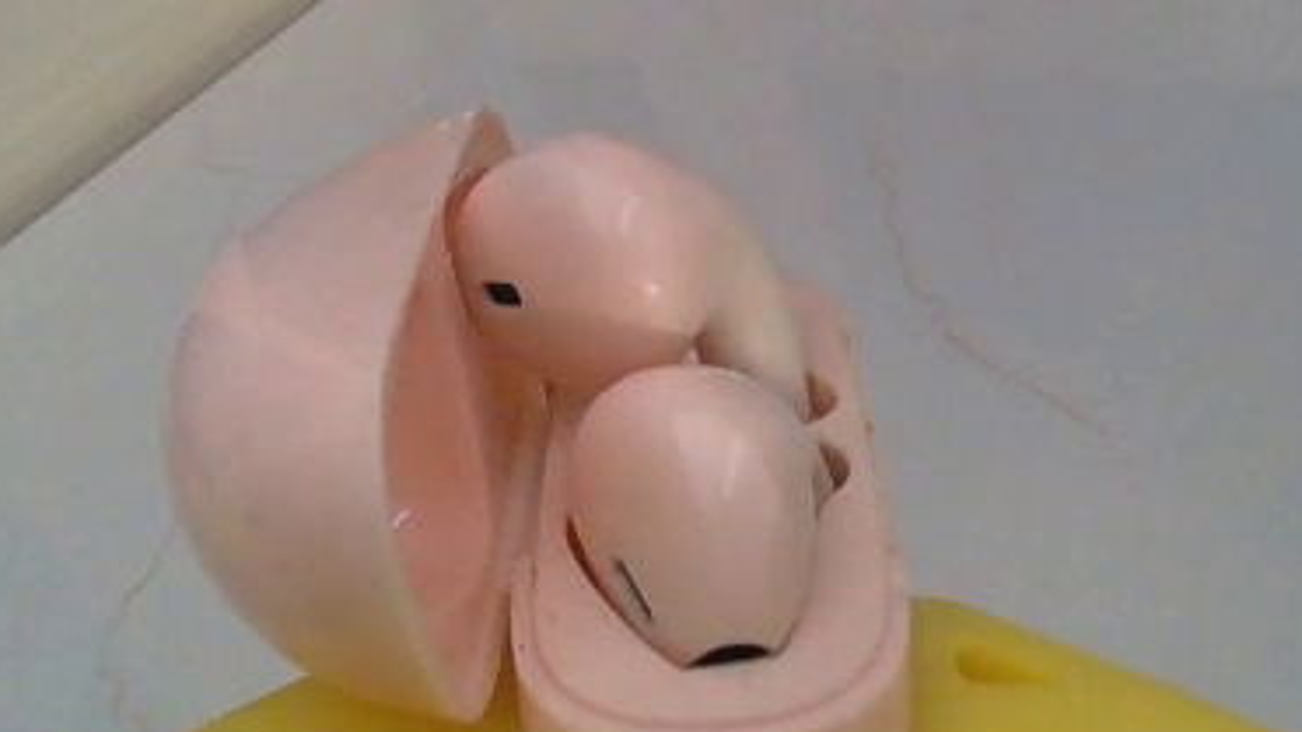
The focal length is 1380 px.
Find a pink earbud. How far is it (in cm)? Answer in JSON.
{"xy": [694, 485], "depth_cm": 6.5}
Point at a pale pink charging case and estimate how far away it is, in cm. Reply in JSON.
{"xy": [369, 481], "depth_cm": 6.0}
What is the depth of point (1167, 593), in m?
0.330
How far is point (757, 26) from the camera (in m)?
0.632
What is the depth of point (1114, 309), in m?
0.419
